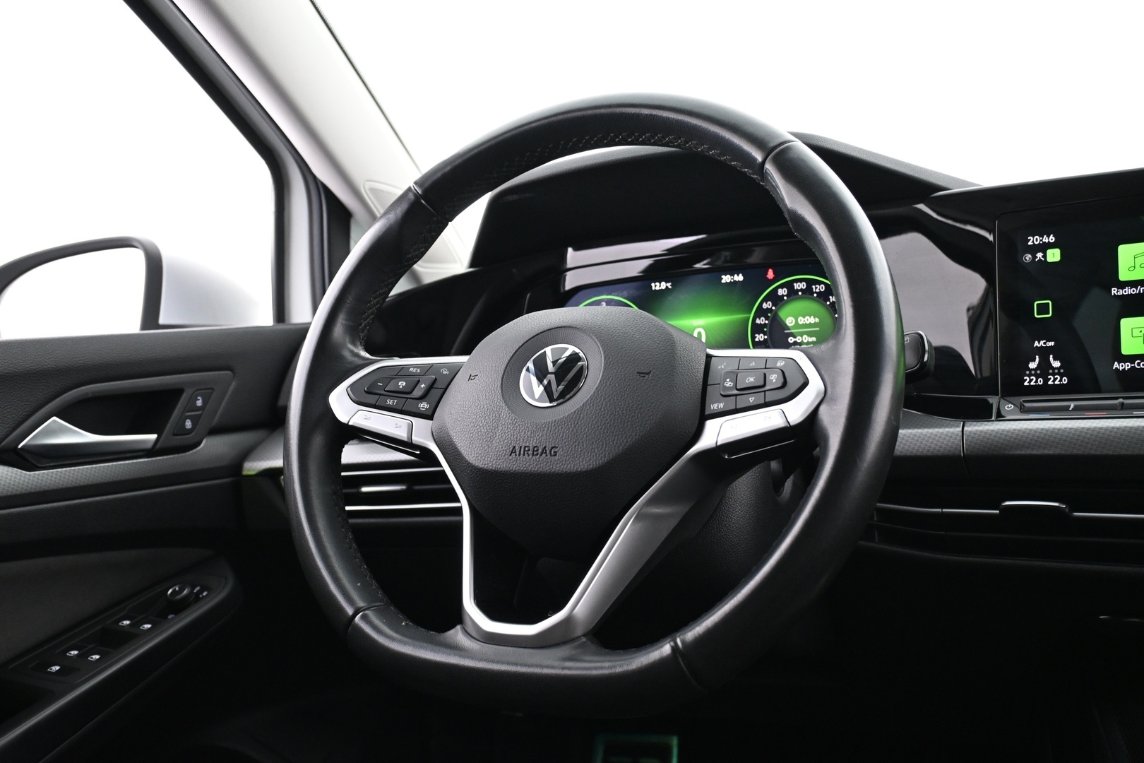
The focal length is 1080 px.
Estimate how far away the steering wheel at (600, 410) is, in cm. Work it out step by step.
Opposite edges: (288, 403), (900, 403)
Real size: about 35.2 cm
Apparent size = 900 - 288 = 612 px
Depth = focal length * real size / apparent size = 1080 * 35.2 / 612 = 62.1 cm
